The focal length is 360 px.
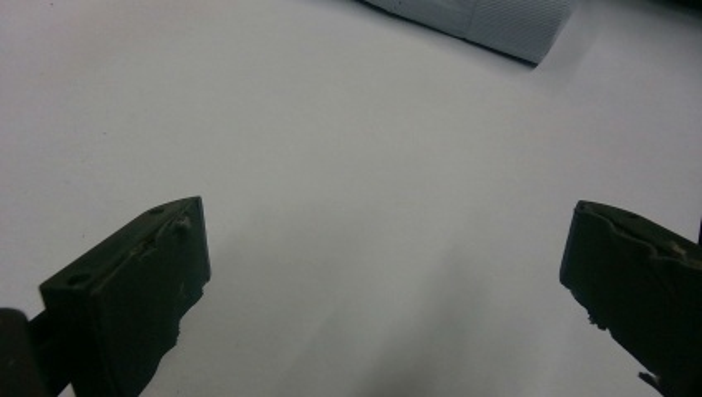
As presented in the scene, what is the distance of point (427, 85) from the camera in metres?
0.231

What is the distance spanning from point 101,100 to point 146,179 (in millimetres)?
73

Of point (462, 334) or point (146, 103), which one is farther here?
point (146, 103)

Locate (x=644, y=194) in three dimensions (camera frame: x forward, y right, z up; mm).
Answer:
(188, 155, 2)

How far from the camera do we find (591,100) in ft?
0.758

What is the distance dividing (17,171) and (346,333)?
0.181 meters

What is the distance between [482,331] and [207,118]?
0.178 m

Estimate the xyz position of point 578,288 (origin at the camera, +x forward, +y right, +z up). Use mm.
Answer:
(84, 53, -21)

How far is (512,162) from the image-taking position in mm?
196

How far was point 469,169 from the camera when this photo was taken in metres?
0.192

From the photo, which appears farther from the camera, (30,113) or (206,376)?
(30,113)

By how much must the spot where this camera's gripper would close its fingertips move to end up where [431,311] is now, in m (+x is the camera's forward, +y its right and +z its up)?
(0.034, 0.023, -0.039)

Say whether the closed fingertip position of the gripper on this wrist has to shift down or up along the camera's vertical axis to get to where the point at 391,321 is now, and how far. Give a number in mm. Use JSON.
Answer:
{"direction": "down", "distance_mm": 42}

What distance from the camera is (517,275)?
0.158 m

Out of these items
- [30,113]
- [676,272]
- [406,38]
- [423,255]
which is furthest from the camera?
[406,38]

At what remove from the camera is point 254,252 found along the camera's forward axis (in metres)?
0.159

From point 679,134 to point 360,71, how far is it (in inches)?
7.83

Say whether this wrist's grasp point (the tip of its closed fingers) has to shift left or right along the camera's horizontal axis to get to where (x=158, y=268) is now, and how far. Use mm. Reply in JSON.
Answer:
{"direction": "left", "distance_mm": 47}

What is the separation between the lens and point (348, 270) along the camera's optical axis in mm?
156

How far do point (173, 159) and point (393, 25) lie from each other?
18.6cm

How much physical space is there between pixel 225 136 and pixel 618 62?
0.276m

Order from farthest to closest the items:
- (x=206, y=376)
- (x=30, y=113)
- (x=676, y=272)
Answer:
(x=30, y=113) > (x=206, y=376) > (x=676, y=272)

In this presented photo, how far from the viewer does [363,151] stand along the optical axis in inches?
7.71

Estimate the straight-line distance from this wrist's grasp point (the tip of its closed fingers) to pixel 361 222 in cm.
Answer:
5.7

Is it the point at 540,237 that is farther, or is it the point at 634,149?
the point at 634,149

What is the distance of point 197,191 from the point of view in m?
0.176

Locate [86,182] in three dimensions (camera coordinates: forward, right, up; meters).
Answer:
(0.175, -0.130, 0.008)
